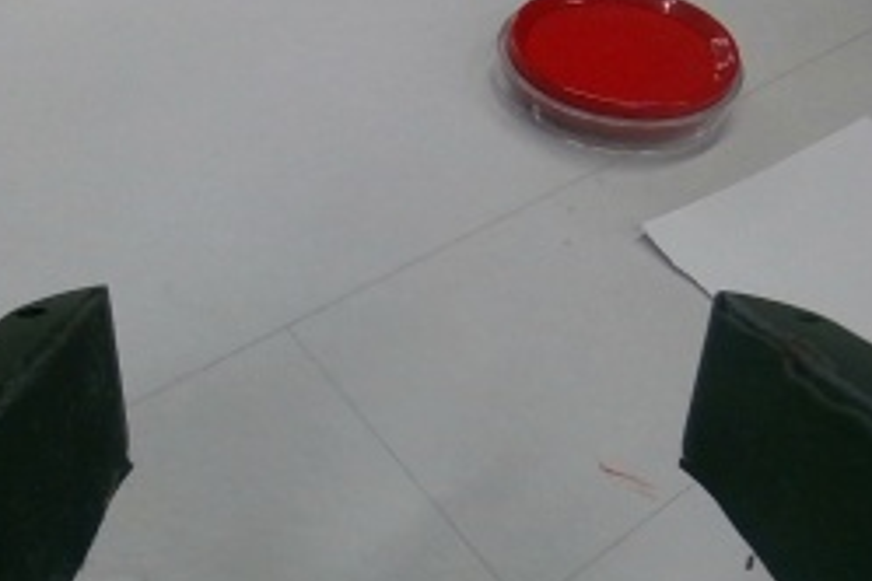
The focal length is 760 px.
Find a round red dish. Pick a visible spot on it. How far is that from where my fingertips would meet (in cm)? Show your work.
Where the fingertips would meet: pixel (390, 373), depth ~ 10.8 cm
Round red dish: pixel (611, 47), depth ~ 25.2 cm
Forward = object depth - fingertip depth = 25.2 - 10.8 = 14.4 cm
Right of the fingertips ~ 8.0 cm
Down from the fingertips ~ -11.5 cm
Straight-line distance = sqrt(forward**2 + right**2 + down**2) = sqrt(14.4**2 + 8.0**2 + (-11.5)**2) = 20.1 cm
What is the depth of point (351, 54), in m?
0.27
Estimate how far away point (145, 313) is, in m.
0.20
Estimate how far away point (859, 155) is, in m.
0.24
